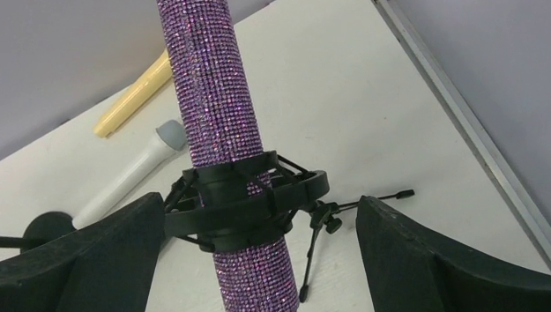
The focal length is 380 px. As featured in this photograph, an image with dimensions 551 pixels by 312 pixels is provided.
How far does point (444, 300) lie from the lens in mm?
78

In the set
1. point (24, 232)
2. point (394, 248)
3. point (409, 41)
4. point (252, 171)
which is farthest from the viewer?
point (24, 232)

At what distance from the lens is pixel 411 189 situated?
0.494 meters

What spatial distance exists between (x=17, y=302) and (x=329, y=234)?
0.428m

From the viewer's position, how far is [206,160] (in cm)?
18.8

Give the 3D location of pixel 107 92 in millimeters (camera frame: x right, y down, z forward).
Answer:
(-304, -115, 681)

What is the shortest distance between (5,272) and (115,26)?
0.568m

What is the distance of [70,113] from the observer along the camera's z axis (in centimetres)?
69.0

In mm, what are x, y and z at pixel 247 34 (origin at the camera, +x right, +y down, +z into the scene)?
(-47, -201, 632)

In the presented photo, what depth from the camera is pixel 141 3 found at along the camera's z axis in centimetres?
54.6

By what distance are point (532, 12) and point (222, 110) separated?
0.316m

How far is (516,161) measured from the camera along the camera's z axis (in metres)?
0.498

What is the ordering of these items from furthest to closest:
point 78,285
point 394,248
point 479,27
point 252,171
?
point 479,27
point 252,171
point 394,248
point 78,285

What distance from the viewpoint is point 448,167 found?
1.628ft

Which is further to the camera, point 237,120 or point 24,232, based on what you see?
point 24,232

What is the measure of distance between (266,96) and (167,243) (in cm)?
27.1

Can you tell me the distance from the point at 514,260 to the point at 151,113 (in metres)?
0.563

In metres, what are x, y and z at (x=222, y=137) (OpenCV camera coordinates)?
(-0.026, -0.009, 0.186)

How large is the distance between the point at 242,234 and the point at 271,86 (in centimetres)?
43.8

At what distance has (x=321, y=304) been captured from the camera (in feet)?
1.623

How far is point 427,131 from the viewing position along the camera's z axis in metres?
0.514

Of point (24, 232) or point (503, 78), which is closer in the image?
point (503, 78)
